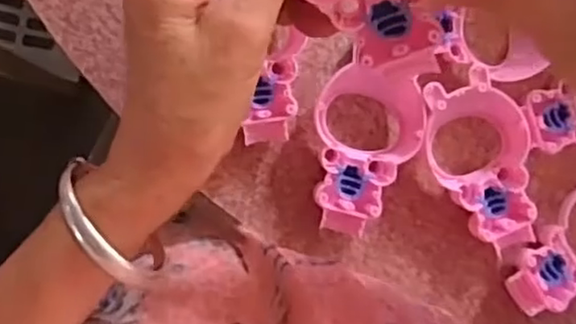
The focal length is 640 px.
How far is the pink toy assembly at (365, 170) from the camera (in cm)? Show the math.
Edge pixels: (382, 64), (352, 235)
Actual span ≈ 9.6 cm
Span in pixels = √((382 − 352)² + (235 − 64)²) = 174 px
Depth = focal length × actual span ÷ span in pixels = 640 × 9.6 ÷ 174 = 35.3 cm
